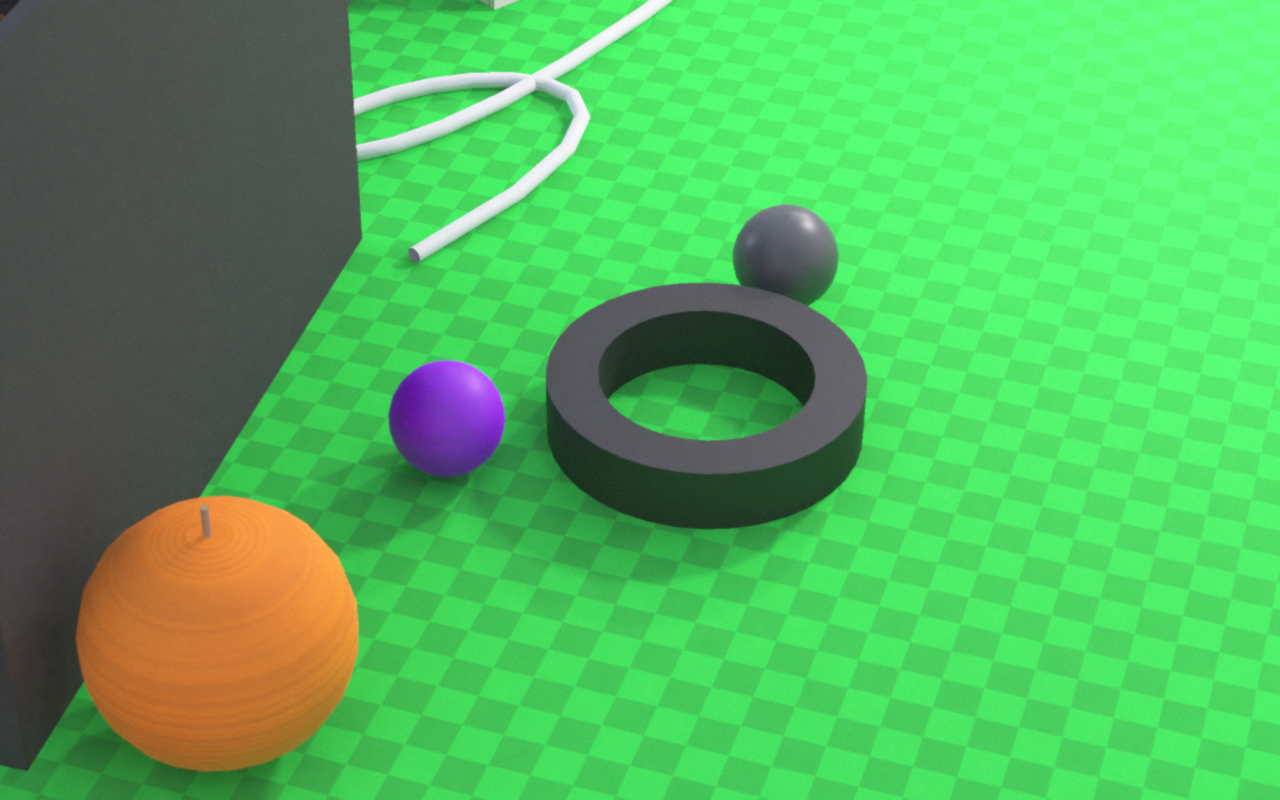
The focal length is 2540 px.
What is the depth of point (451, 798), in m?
0.756
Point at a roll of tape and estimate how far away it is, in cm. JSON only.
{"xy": [705, 468], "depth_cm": 84.5}
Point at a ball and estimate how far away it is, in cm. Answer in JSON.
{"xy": [786, 253], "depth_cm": 93.3}
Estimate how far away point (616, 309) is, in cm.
91.7
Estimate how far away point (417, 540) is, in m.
0.850
